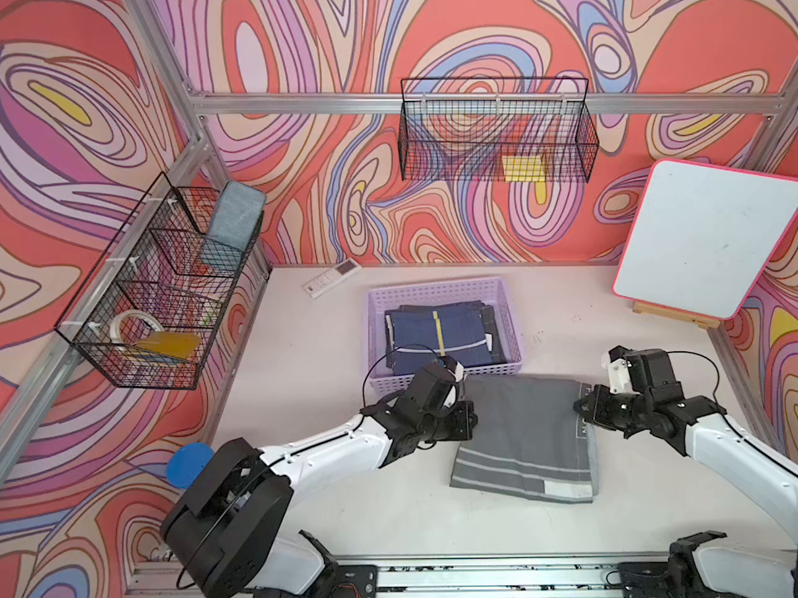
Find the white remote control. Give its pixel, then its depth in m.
(342, 272), 1.191 m
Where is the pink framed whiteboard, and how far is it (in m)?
(701, 263), 0.985 m
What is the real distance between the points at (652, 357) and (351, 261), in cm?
81.7
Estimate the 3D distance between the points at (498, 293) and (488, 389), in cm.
28.9
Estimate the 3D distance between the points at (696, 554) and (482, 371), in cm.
47.4
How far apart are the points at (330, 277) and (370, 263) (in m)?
0.119
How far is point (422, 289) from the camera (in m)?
1.085
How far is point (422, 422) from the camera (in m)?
0.710
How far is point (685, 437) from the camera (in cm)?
60.6
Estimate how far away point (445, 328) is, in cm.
105.2
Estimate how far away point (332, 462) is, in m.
0.521
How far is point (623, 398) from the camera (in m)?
0.759
